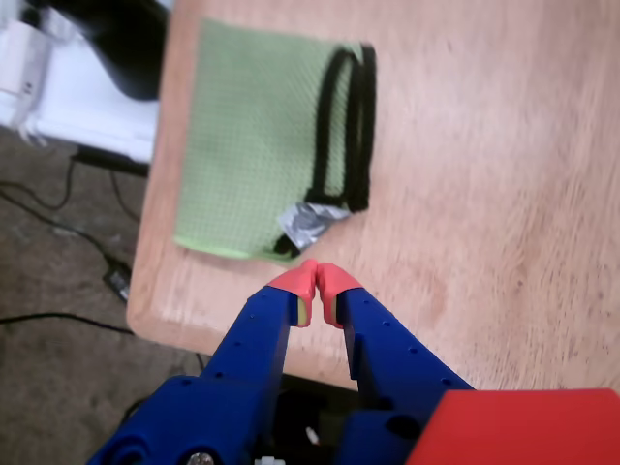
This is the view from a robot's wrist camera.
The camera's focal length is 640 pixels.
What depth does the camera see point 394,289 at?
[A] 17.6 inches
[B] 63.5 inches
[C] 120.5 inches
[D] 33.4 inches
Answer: A
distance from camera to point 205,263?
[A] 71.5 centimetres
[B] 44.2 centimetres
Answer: B
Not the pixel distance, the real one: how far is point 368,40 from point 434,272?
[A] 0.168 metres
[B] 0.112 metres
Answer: A
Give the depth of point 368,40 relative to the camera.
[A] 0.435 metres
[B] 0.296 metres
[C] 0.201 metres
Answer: A
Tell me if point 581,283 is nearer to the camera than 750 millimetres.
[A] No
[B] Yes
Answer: B
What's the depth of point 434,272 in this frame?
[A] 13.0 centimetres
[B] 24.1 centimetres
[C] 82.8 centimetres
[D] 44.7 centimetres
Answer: D
